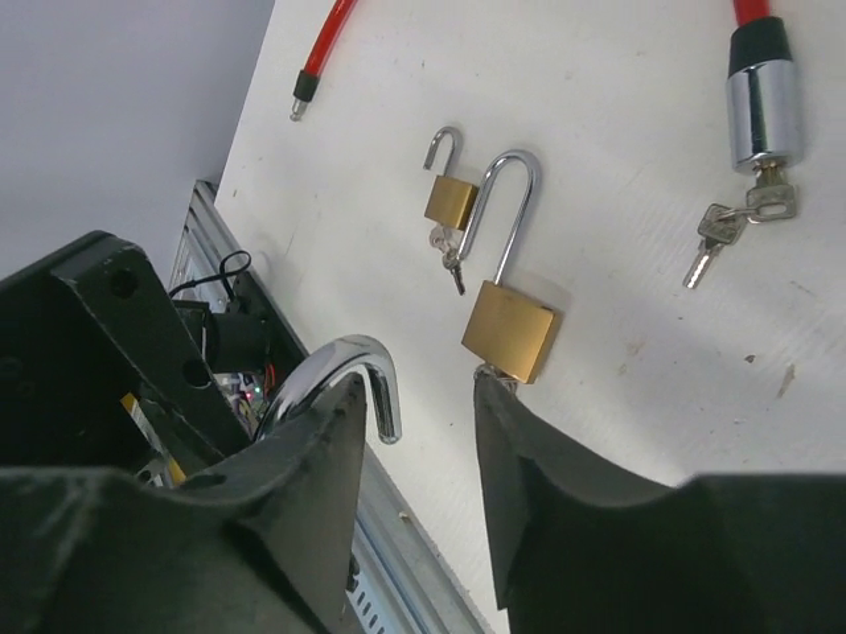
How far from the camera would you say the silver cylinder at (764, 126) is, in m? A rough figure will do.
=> The distance from the camera to the silver cylinder at (764, 126) is 0.21 m.
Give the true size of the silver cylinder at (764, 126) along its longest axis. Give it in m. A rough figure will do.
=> Measured along its longest side, the silver cylinder at (764, 126) is about 0.04 m.
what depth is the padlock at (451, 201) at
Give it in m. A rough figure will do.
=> In this image, the depth of the padlock at (451, 201) is roughly 0.35 m.
